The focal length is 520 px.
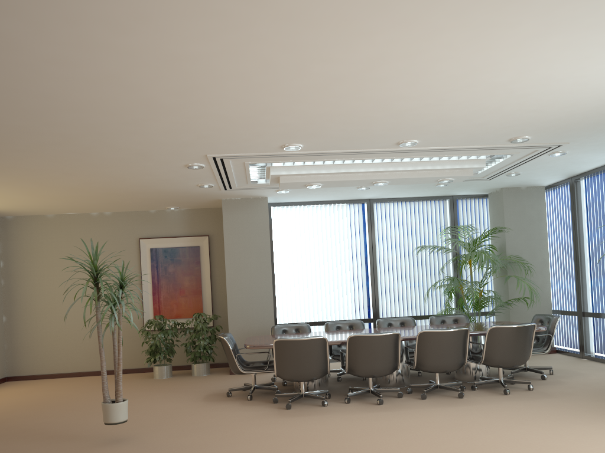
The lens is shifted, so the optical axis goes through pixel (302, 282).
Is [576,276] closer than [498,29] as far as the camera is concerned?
No

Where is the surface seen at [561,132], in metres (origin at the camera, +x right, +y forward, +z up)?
(2.94, 5.91, 1.70)

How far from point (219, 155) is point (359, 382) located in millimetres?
3796

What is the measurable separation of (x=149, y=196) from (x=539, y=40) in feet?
20.8

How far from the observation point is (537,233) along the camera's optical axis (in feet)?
30.9

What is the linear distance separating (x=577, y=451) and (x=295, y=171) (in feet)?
14.9

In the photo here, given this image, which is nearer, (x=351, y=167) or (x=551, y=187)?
(x=351, y=167)

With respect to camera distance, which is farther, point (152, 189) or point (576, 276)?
point (576, 276)

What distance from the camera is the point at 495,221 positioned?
9738mm

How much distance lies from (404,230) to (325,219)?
1.54 meters

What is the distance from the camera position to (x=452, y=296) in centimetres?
923

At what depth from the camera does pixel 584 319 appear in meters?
8.63

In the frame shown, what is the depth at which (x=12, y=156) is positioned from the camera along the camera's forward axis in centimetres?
568

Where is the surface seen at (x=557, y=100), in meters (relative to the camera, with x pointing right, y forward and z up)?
(2.36, 4.82, 1.68)

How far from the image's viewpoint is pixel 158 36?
3.23m

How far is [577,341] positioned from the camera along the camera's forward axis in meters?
8.96

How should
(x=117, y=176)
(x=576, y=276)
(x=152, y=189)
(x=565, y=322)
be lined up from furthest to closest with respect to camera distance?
(x=565, y=322) → (x=576, y=276) → (x=152, y=189) → (x=117, y=176)

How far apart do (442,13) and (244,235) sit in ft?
20.4

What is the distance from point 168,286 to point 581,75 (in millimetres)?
7532

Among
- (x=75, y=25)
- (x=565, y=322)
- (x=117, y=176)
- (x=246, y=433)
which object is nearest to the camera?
(x=75, y=25)

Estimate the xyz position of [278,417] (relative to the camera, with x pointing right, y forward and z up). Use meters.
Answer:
(-0.27, 5.80, -1.52)

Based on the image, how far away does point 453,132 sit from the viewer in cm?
568

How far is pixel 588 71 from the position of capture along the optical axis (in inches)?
163
